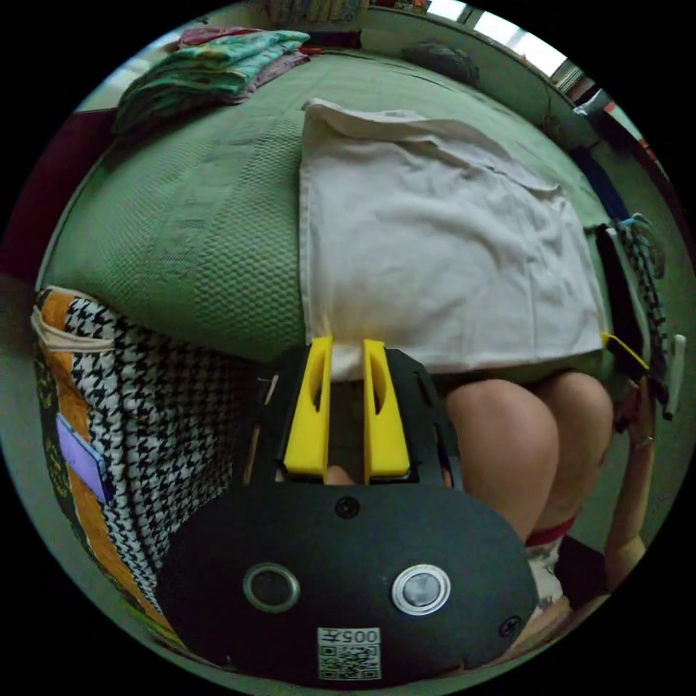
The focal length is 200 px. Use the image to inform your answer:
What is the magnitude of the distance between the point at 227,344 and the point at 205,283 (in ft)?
0.23

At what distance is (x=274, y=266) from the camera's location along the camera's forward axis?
7.17 inches

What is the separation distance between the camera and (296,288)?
7.41 inches

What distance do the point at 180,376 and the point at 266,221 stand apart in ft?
1.00

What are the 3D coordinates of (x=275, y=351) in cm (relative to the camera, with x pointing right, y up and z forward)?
(-8.2, 0.3, 21.1)

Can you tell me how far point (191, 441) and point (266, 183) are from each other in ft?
1.60

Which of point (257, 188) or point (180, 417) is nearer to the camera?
point (257, 188)

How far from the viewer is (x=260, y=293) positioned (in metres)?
0.18

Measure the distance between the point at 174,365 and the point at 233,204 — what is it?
275mm

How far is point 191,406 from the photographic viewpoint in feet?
1.10

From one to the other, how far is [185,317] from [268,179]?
19.2cm

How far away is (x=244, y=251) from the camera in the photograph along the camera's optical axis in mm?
174

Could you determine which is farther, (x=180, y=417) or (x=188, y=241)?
(x=180, y=417)

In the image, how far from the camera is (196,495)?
327mm

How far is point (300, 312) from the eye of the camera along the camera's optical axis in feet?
0.64

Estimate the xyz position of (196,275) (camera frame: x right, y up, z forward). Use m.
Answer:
(-0.161, 0.081, 0.165)

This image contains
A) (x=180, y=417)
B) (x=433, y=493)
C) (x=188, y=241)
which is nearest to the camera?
(x=433, y=493)

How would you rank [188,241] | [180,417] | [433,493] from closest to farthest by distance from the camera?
[433,493]
[188,241]
[180,417]

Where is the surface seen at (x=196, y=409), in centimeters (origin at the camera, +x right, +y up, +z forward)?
(-33.0, -11.8, 34.9)

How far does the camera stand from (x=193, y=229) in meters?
0.16

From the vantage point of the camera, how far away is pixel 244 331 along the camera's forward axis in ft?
0.64

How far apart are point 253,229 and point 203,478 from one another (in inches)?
21.02
